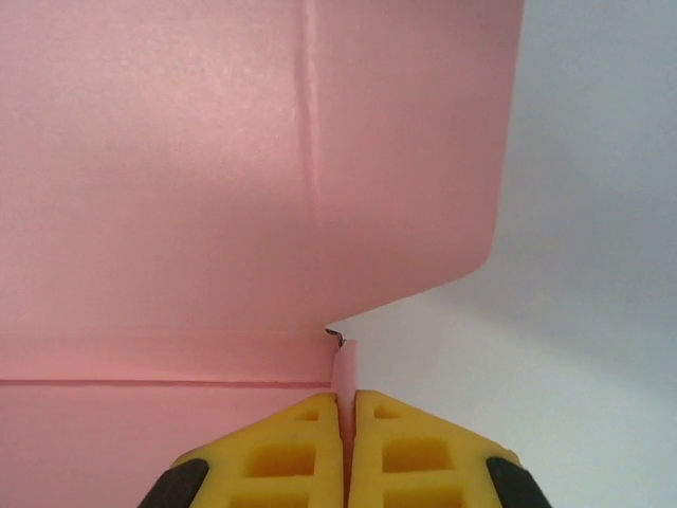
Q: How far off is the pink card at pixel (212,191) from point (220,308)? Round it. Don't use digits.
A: five centimetres
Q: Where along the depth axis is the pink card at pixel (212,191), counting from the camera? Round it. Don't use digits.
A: fifteen centimetres
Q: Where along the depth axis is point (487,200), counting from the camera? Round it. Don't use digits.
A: sixteen centimetres
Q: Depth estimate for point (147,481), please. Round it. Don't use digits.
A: sixteen centimetres
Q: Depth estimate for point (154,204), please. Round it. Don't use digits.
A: fifteen centimetres
